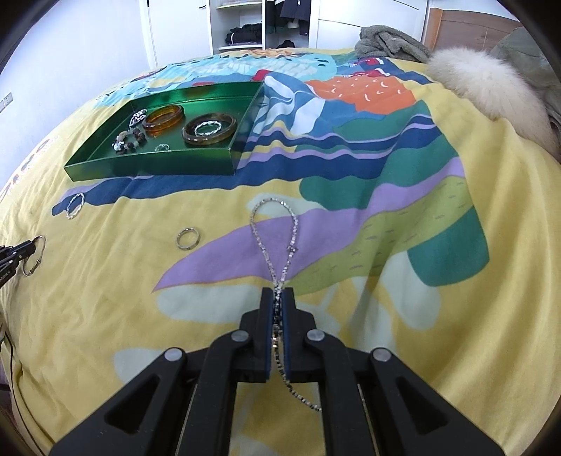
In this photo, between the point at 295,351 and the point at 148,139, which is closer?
the point at 295,351

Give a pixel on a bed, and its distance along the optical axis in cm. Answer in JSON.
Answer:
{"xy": [105, 315], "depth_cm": 12.6}

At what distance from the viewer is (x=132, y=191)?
203mm

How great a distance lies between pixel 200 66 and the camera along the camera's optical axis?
0.535 meters

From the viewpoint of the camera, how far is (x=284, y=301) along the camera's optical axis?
0.343ft

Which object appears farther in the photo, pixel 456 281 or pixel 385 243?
pixel 385 243

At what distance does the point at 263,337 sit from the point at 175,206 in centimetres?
15.8

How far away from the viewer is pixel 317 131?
235 mm

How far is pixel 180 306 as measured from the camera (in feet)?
0.436

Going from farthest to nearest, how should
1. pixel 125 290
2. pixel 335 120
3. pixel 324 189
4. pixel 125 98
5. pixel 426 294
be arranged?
pixel 125 98 > pixel 335 120 > pixel 324 189 > pixel 125 290 > pixel 426 294

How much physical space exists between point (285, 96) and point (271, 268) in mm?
297

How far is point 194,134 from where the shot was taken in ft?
0.837

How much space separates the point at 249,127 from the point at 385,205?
7.54 inches

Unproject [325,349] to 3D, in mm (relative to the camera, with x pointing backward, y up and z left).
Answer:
(-68, -41, -17)

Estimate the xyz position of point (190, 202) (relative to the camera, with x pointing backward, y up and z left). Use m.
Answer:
(-0.190, 0.032, 0.082)

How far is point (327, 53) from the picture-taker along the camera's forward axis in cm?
70.3

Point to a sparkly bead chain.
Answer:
(276, 238)

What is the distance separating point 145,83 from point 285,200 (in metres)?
0.762

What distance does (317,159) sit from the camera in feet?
0.674
